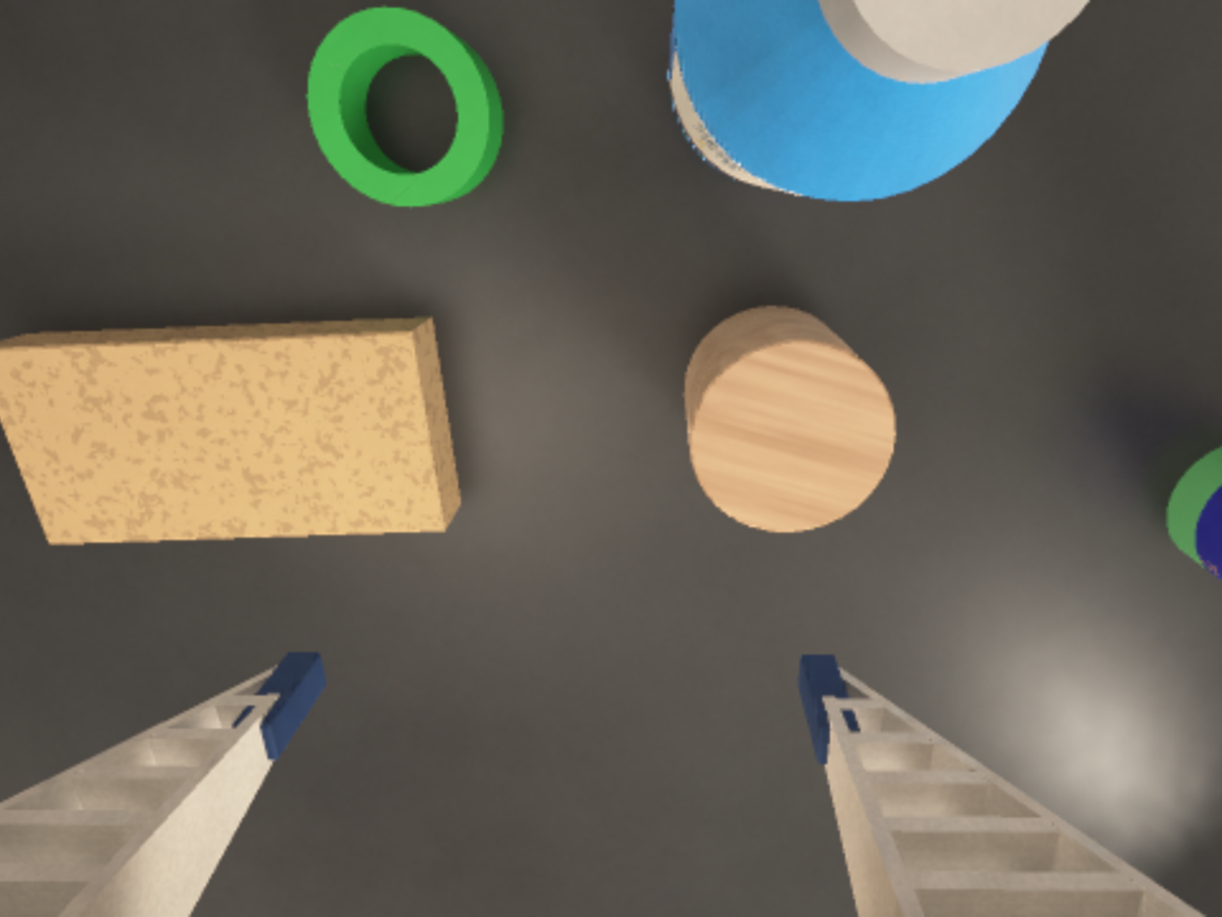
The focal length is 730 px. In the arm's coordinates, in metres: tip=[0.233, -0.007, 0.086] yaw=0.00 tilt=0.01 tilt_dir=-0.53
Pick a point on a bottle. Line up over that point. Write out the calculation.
Bottle: at (838, 105)
Where the gripper would land: (610, 415)
Error right in the picture ~ 0.043 m
Error up in the picture ~ 0.087 m
Picture right, in the arm's axes = (cos(yaw), sin(yaw)) = (cos(0.00), sin(0.00)) = (1.000, 0.000)
Picture up, in the arm's axes = (-sin(yaw), cos(yaw)) = (0.000, 1.000)
Move = error right * picture right + error up * picture up = 0.043 * (1.000, 0.000) + 0.087 * (0.000, 1.000) = (0.043, 0.087) m
Goal = tip + move = (0.233, -0.007) + (0.043, 0.087) = (0.276, 0.080) m
Distance to move = sqrt(0.043**2 + 0.087**2) = 0.097 m
Lined up to begin with (within 0.02 m)? 0.097 >= 0.02, so no
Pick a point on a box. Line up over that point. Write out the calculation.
Box: at (227, 429)
Where the gripper would land: (610, 415)
Error right in the picture ~ -0.118 m
Error up in the picture ~ 0.004 m
Picture right, in the arm's axes = (cos(yaw), sin(yaw)) = (cos(0.00), sin(0.00)) = (1.000, 0.000)
Picture up, in the arm's axes = (-sin(yaw), cos(yaw)) = (0.000, 1.000)
Move = error right * picture right + error up * picture up = -0.118 * (1.000, 0.000) + 0.004 * (0.000, 1.000) = (-0.118, 0.004) m
Goal = tip + move = (0.233, -0.007) + (-0.118, 0.004) = (0.115, -0.003) m
Distance to move = sqrt((-0.118)**2 + 0.004**2) = 0.118 m
Lined up to begin with (within 0.02 m)? 0.118 >= 0.02, so no
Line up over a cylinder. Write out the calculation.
Cylinder: at (785, 421)
Where the gripper would land: (610, 415)
Error right in the picture ~ 0.051 m
Error up in the picture ~ 0.015 m
Picture right, in the arm's axes = (cos(yaw), sin(yaw)) = (cos(0.00), sin(0.00)) = (1.000, 0.000)
Picture up, in the arm's axes = (-sin(yaw), cos(yaw)) = (0.000, 1.000)
Move = error right * picture right + error up * picture up = 0.051 * (1.000, 0.000) + 0.015 * (0.000, 1.000) = (0.051, 0.015) m
Goal = tip + move = (0.233, -0.007) + (0.051, 0.015) = (0.284, 0.008) m
Distance to move = sqrt(0.051**2 + 0.015**2) = 0.053 m
Lined up to begin with (within 0.02 m)? 0.053 >= 0.02, so no
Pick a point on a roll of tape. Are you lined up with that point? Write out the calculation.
Roll of tape: at (347, 105)
Where the gripper would land: (610, 415)
Error right in the picture ~ -0.069 m
Error up in the picture ~ 0.096 m
Picture right, in the arm's axes = (cos(yaw), sin(yaw)) = (cos(0.00), sin(0.00)) = (1.000, 0.000)
Picture up, in the arm's axes = (-sin(yaw), cos(yaw)) = (0.000, 1.000)
Move = error right * picture right + error up * picture up = -0.069 * (1.000, 0.000) + 0.096 * (0.000, 1.000) = (-0.069, 0.096) m
Goal = tip + move = (0.233, -0.007) + (-0.069, 0.096) = (0.164, 0.089) m
Distance to move = sqrt((-0.069)**2 + 0.096**2) = 0.118 m
Lined up (within 0.02 m)? 0.118 >= 0.02, so no
